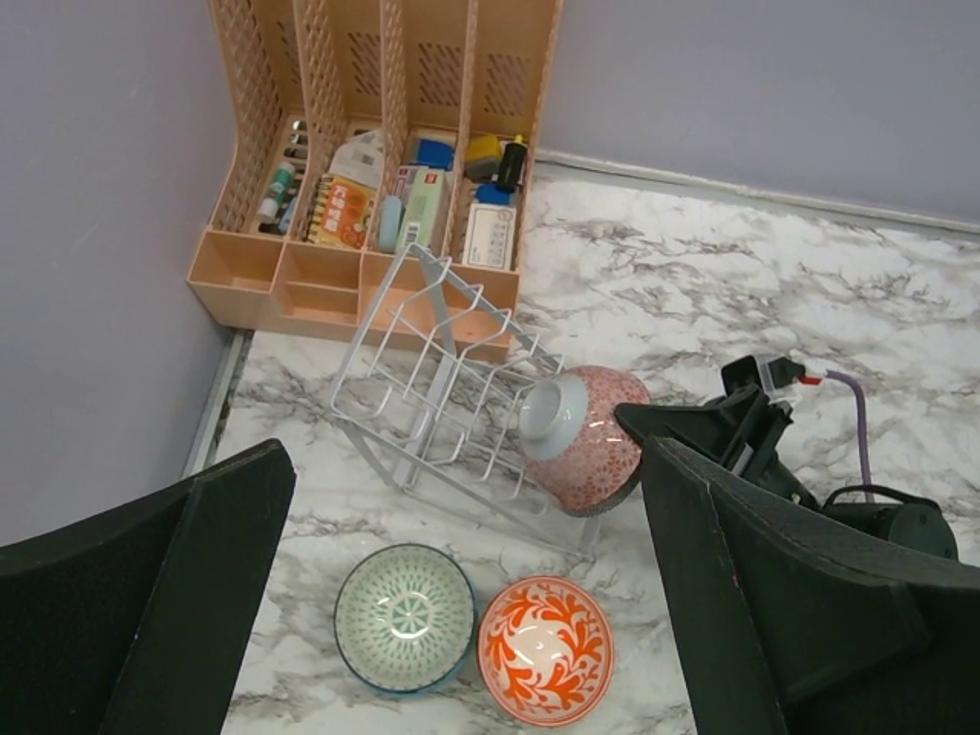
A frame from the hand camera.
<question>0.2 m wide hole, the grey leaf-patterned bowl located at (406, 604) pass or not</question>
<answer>Yep</answer>
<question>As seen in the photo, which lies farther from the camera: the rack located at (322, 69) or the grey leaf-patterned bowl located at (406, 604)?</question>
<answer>Given the rack located at (322, 69) and the grey leaf-patterned bowl located at (406, 604), the farther one from the lens is the rack.</answer>
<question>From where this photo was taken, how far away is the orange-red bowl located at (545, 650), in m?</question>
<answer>In this image, the depth of the orange-red bowl located at (545, 650) is roughly 0.531 m.</answer>
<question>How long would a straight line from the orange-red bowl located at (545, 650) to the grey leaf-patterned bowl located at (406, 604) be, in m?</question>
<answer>A straight line from the orange-red bowl located at (545, 650) to the grey leaf-patterned bowl located at (406, 604) would be 0.131 m long.</answer>
